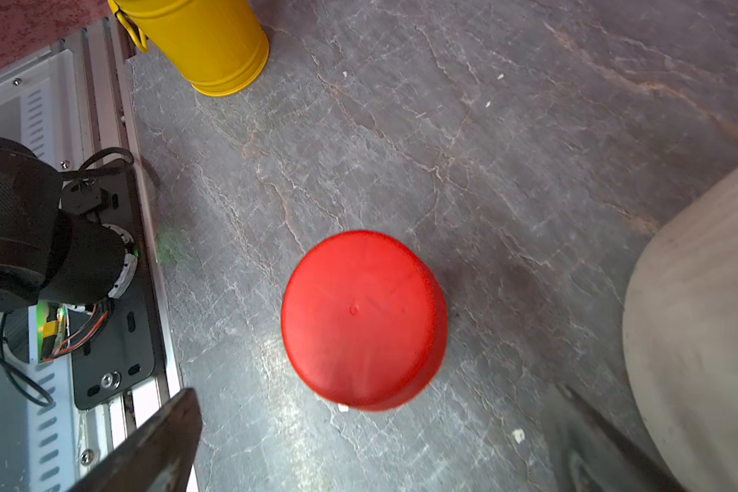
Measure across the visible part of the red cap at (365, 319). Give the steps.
Actual size ~ 6.4 cm
Edges: (304, 381), (422, 263)
Size in the image = sqrt((422 - 304)**2 + (381 - 263)**2) = 167 px
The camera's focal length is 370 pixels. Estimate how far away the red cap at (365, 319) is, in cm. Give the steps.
Depth = focal length * actual size / size in the image = 370 * 6.4 / 167 = 14.2 cm
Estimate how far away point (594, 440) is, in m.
0.077
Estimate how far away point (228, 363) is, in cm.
28.3
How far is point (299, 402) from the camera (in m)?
0.264
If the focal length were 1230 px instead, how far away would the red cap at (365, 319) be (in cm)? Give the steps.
Depth = focal length * actual size / size in the image = 1230 * 6.4 / 167 = 47.1 cm
